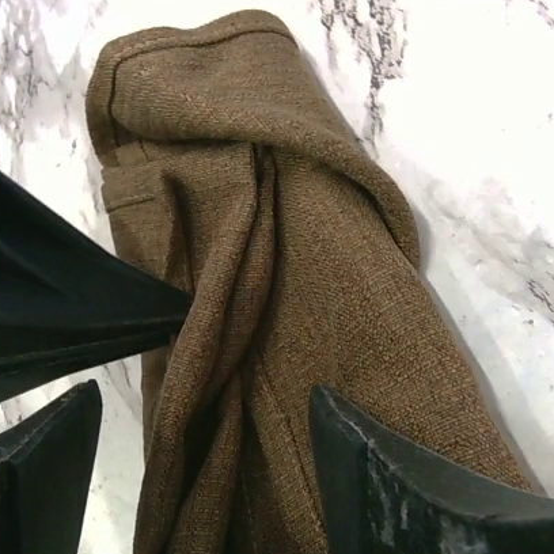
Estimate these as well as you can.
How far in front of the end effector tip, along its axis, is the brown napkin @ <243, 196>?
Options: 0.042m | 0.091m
0.042m
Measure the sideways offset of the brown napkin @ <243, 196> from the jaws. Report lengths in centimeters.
1.2cm right
